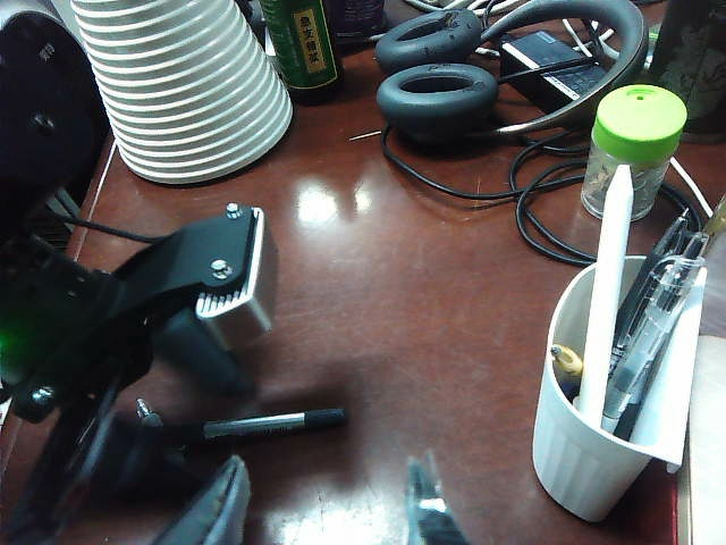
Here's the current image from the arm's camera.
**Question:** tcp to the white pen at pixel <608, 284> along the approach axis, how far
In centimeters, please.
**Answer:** About 12.0 centimeters, forward only.

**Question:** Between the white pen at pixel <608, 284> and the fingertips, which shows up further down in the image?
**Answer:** The fingertips are further down in the image.

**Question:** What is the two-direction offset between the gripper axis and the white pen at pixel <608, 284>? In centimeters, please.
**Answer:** You'd move 10.5 centimeters right and 3.5 centimeters down.

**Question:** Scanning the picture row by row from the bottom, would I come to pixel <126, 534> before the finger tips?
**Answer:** Yes.

